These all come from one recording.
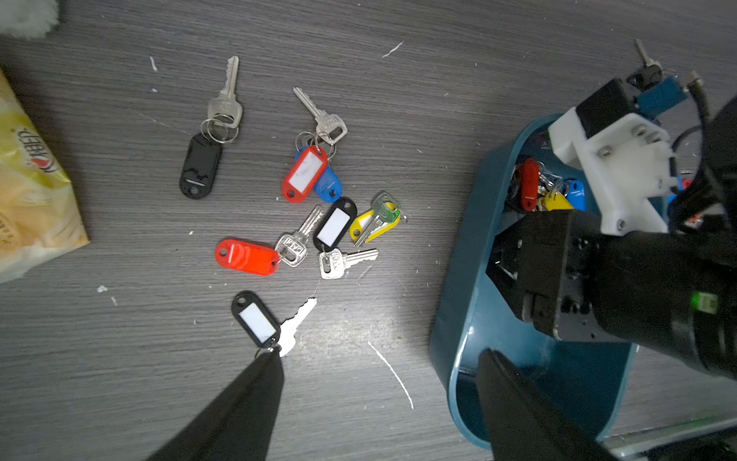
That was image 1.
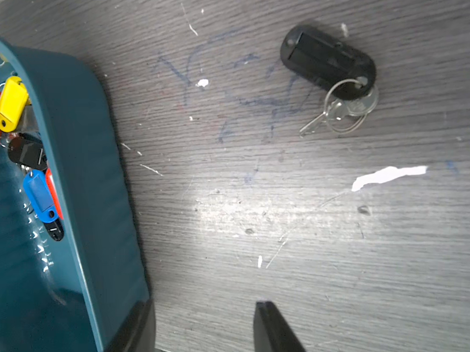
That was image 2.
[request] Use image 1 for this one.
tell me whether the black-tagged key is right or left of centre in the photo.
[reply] left
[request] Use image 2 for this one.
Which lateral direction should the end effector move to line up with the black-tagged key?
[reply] right
